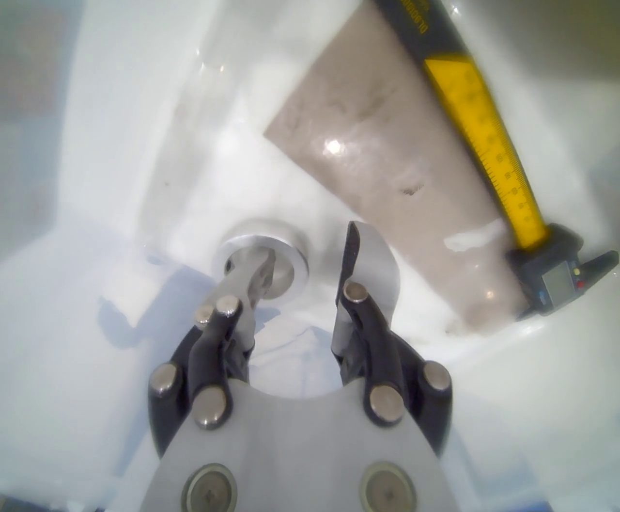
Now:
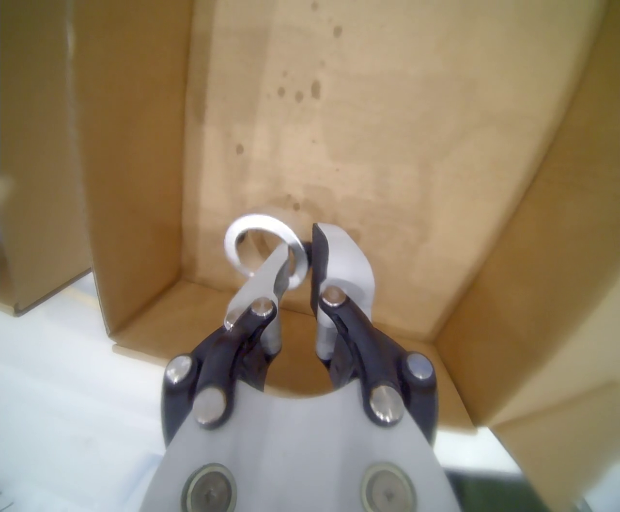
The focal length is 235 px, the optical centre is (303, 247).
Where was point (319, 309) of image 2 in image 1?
on the gripper
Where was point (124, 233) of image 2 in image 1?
out of view
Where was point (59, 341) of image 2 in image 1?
[243, 202]
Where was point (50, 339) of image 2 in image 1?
[218, 192]
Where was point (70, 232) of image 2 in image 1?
out of view
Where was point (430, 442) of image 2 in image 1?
on the gripper
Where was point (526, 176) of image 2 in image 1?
out of view
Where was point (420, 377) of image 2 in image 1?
on the gripper
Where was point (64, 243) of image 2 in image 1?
out of view
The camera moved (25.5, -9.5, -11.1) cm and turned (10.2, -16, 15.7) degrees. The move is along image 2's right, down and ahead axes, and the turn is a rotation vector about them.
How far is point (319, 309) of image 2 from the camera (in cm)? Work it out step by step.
Match in image 1: it moves with the camera, so can't triangulate
Depth by eye ≈ 9.0 cm
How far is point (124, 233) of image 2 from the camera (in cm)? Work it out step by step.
Match in image 1: out of view, so can't triangulate
Depth by eye ≈ 11.2 cm
